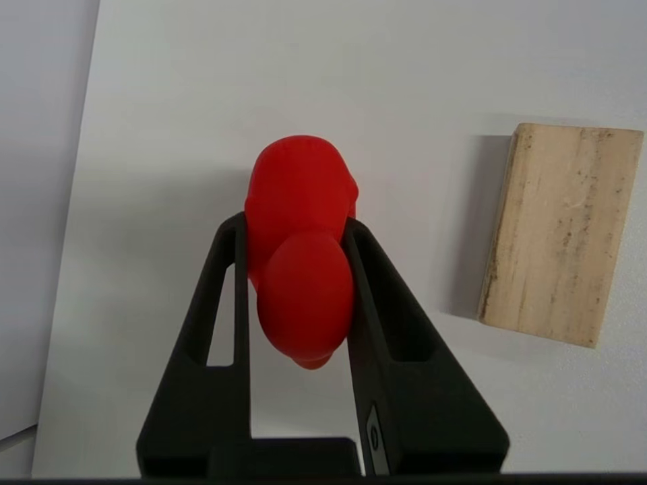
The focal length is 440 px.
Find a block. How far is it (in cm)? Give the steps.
Location: (560, 233)
Edges: (535, 334), (580, 126)
Size in pixels = sqrt((580 - 535)^2 + (334 - 126)^2) = 213 px
True size: about 6.1 cm
Depth = focal length * true size / size in pixels = 440 * 6.1 / 213 = 12.6 cm
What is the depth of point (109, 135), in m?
0.209
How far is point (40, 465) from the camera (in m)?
0.229
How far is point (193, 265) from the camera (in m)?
0.190
